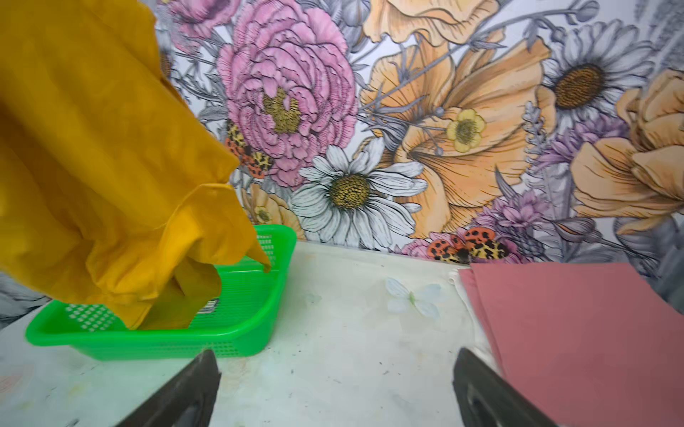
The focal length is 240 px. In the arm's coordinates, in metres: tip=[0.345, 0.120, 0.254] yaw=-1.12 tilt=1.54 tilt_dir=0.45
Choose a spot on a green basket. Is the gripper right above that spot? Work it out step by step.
Green basket: pixel (233, 330)
Spot straight below the gripper: below the picture
Error right in the picture ≈ -0.144 m
Error up in the picture ≈ 0.155 m
Picture right, in the arm's axes = (cos(yaw), sin(yaw)) = (cos(-1.12), sin(-1.12)) = (0.436, -0.900)
Picture up, in the arm's axes = (-sin(yaw), cos(yaw)) = (0.900, 0.436)
Move = error right × picture right + error up × picture up = -0.144 × (0.436, -0.900) + 0.155 × (0.900, 0.436) = (0.077, 0.197) m
New position = tip + move = (0.345, 0.120) + (0.077, 0.197) = (0.422, 0.317) m
Distance to move = √(0.077² + 0.197²) = 0.212 m
Lined up (within 0.02 m)? 0.212 ≥ 0.02, so no
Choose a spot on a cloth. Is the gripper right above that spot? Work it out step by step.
Cloth: pixel (585, 335)
Spot straight below the gripper: below the picture
Error right in the picture ≈ 0.297 m
Error up in the picture ≈ 0.138 m
Picture right, in the arm's axes = (cos(yaw), sin(yaw)) = (cos(-1.12), sin(-1.12)) = (0.436, -0.900)
Picture up, in the arm's axes = (-sin(yaw), cos(yaw)) = (0.900, 0.436)
Move = error right × picture right + error up × picture up = 0.297 × (0.436, -0.900) + 0.138 × (0.900, 0.436) = (0.254, -0.207) m
New position = tip + move = (0.345, 0.120) + (0.254, -0.207) = (0.599, -0.087) m
Distance to move = √(0.254² + (-0.207)²) = 0.328 m
Lined up (within 0.02 m)? 0.328 ≥ 0.02, so no
